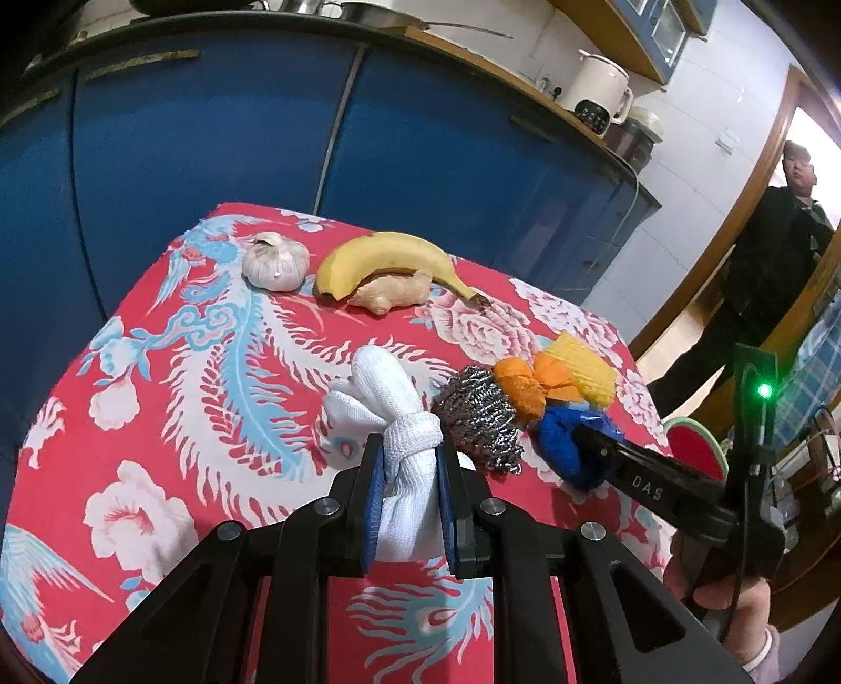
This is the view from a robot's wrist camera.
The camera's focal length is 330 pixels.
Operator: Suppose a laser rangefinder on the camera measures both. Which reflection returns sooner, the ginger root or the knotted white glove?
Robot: the knotted white glove
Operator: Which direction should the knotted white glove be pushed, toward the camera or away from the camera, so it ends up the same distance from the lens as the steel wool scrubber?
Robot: away from the camera
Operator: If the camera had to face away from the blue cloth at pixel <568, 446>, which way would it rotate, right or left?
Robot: left
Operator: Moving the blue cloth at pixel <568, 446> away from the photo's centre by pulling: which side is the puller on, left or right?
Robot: right
